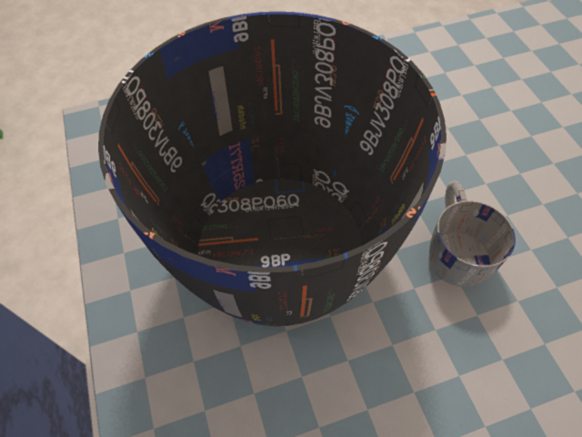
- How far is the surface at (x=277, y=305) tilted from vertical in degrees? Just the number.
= 7
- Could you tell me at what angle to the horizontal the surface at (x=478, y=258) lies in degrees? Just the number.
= 0
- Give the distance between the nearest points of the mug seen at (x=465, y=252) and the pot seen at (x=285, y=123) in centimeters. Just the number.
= 4.5
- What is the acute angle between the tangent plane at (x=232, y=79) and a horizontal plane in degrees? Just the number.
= 83
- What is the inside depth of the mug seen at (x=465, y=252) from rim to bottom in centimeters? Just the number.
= 5.3
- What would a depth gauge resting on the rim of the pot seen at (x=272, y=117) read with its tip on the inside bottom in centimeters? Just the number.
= 19.0
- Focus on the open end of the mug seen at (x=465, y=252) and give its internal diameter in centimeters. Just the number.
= 7.0
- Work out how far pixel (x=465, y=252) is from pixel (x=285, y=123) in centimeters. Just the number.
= 23.2
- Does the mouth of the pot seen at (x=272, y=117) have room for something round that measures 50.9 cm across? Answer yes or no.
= No.
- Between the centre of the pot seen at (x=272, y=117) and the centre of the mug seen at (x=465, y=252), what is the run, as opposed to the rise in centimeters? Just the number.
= 18.8
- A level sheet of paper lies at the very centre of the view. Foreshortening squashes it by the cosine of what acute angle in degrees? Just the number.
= 32
